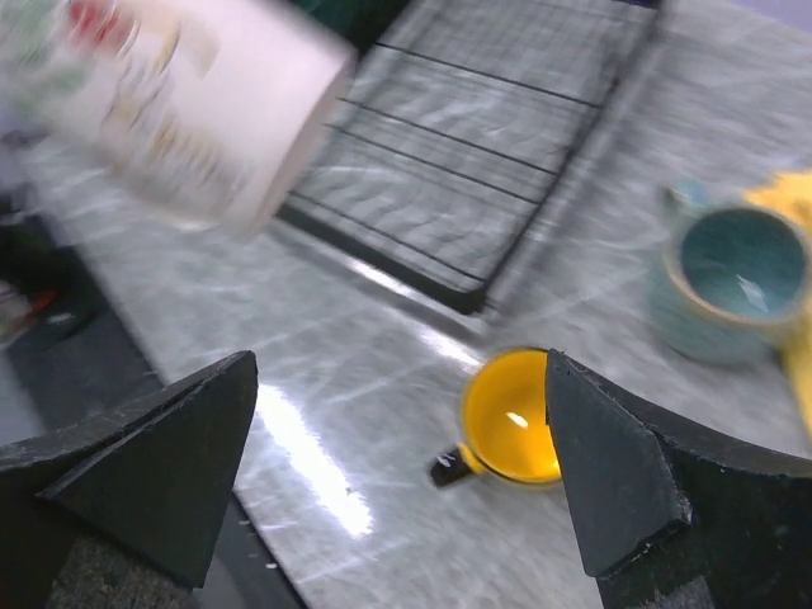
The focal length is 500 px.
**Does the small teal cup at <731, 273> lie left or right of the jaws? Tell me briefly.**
For the small teal cup at <731, 273>, it's right.

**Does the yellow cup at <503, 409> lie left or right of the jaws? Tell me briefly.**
For the yellow cup at <503, 409>, it's right.

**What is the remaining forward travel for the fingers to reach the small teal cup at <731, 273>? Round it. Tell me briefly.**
19 centimetres more.

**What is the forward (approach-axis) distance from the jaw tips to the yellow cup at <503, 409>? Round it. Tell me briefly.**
About 11 centimetres along the axis.

